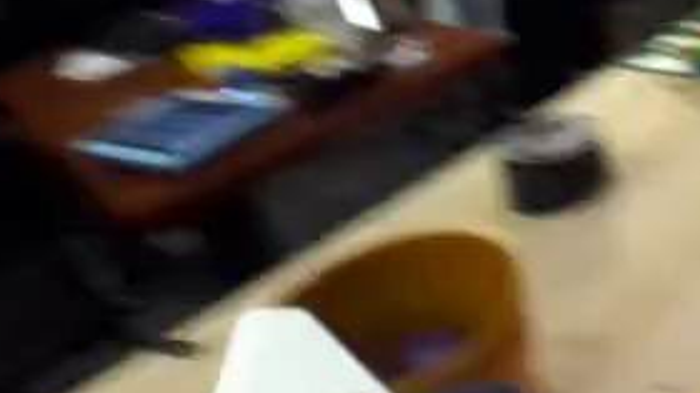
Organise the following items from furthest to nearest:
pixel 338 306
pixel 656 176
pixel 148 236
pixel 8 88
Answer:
1. pixel 8 88
2. pixel 148 236
3. pixel 656 176
4. pixel 338 306

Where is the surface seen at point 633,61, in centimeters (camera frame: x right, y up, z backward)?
(29.9, 14.3, -93.0)

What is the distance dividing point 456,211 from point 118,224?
795mm

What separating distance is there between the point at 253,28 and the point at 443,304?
1583 mm

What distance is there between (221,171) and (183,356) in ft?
2.48

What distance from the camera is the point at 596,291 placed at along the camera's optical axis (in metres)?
0.58

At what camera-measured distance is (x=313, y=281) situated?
19.94 inches

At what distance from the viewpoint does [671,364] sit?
48.7 cm

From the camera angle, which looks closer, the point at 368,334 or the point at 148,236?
the point at 368,334

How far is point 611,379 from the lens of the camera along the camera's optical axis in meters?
0.49

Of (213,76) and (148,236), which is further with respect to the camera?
(213,76)

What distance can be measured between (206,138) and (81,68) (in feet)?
4.16

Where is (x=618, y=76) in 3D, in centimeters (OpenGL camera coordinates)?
(27.8, 12.4, -91.5)

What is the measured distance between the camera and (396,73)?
158.9cm

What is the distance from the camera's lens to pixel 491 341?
40.1 cm

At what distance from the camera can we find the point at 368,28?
68.61 inches

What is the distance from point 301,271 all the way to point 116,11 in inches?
96.01

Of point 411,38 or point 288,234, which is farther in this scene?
point 288,234

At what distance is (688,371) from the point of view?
478 millimetres

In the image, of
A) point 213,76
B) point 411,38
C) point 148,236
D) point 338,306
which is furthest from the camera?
point 213,76

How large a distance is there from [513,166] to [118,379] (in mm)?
332

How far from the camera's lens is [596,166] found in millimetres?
691

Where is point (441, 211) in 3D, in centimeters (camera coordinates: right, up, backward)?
(7.7, -1.3, -75.6)
